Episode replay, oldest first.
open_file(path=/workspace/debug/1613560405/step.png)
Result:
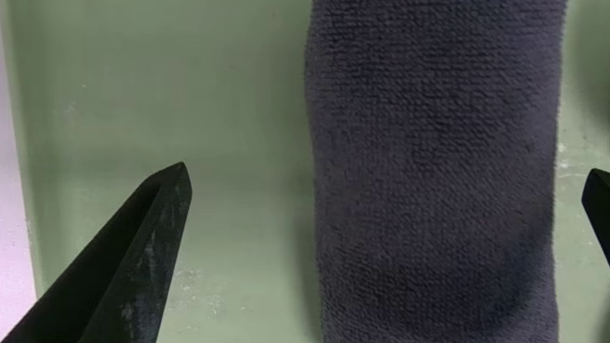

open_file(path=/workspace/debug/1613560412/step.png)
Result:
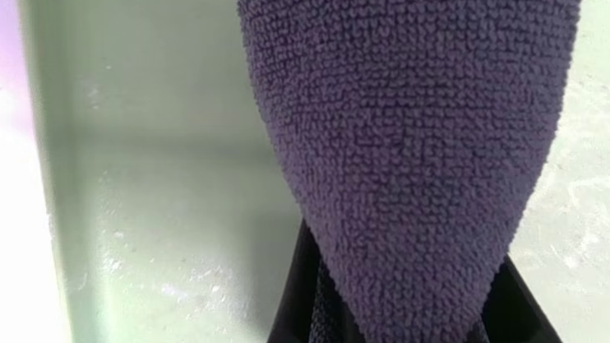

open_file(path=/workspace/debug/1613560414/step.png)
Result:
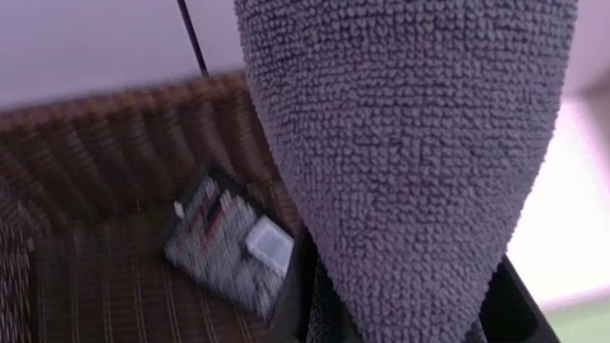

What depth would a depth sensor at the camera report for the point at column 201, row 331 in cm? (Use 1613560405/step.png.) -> ~17.5 cm
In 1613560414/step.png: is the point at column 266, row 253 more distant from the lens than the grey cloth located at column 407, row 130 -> yes
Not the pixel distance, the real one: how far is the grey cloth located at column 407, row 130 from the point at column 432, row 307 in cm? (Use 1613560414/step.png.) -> ~2.6 cm
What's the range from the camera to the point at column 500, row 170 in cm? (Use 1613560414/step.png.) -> ~7.1 cm
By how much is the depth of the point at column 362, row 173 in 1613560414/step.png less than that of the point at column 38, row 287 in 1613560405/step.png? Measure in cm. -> 10.3 cm
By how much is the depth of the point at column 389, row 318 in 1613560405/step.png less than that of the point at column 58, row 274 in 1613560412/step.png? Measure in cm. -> 4.4 cm
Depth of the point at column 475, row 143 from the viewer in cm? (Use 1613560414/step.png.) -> ~6.9 cm
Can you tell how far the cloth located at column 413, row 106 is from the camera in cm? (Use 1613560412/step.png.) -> ~7.0 cm
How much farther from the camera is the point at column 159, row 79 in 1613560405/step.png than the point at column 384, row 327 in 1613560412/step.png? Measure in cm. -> 7.8 cm
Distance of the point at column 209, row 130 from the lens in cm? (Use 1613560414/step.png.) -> ~33.9 cm
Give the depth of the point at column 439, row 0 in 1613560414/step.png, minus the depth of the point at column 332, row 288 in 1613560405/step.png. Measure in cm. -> -6.3 cm
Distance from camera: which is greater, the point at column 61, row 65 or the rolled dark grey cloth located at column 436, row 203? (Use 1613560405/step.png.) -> the point at column 61, row 65
